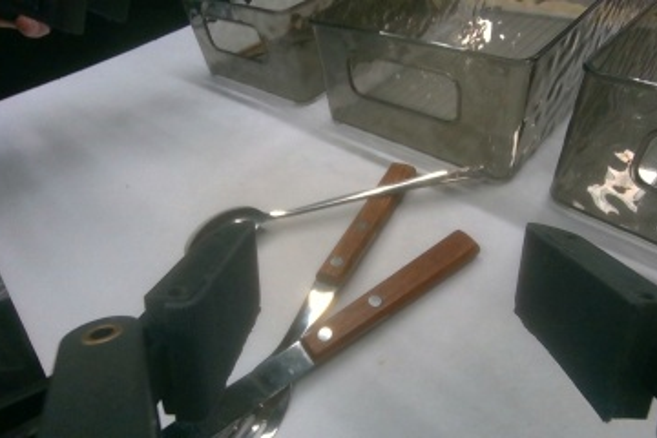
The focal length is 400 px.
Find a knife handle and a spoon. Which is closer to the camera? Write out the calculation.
Knife handle: at (334, 333), depth ≈ 17.1 cm
Spoon: at (380, 190), depth ≈ 23.0 cm
Depths: 17.1 < 23.0
Closer to the camera: knife handle
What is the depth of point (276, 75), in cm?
33.5
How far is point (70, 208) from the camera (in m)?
0.281
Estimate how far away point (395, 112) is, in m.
0.261
